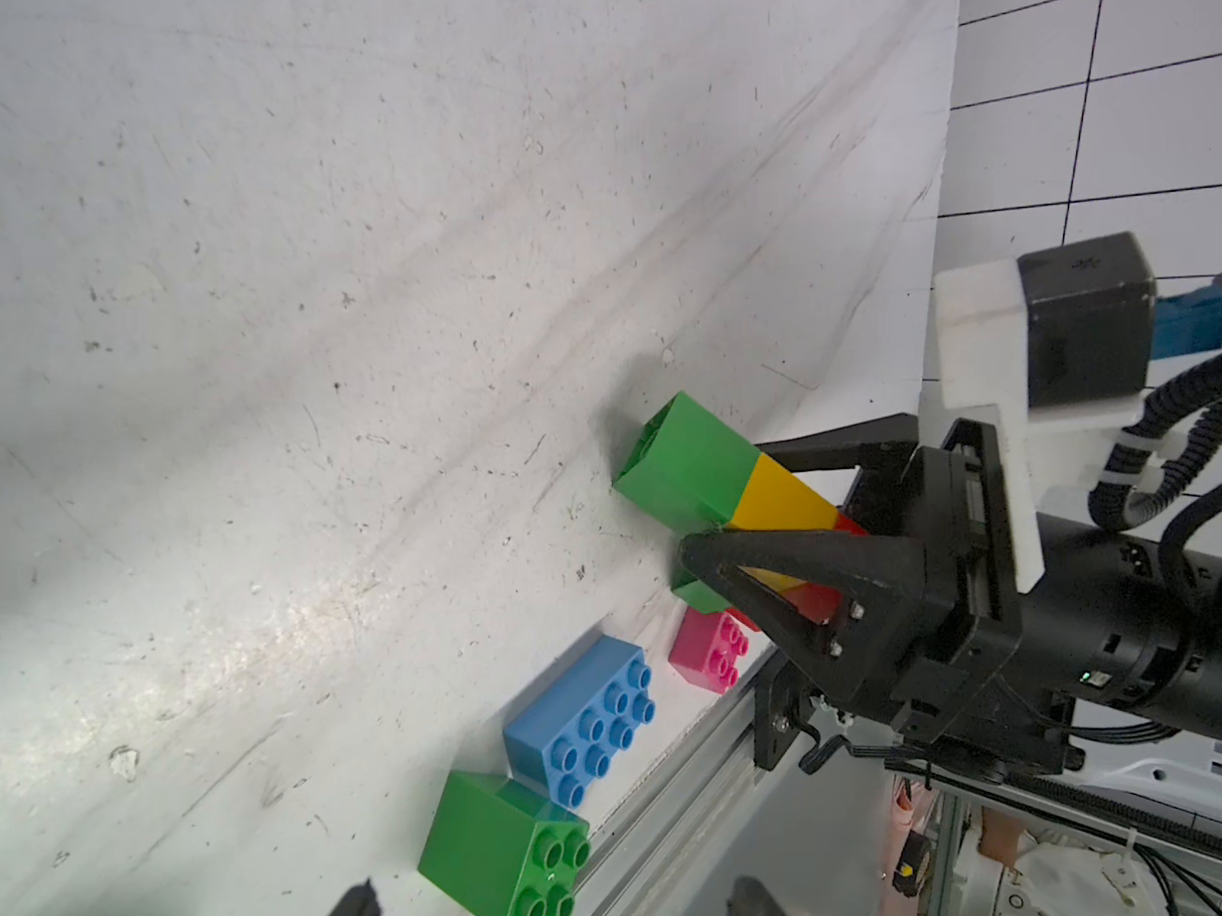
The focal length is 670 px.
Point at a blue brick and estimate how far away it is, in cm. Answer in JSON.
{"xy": [584, 719], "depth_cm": 24.5}
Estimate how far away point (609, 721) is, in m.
0.258
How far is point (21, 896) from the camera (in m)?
0.134
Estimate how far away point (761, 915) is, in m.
0.078
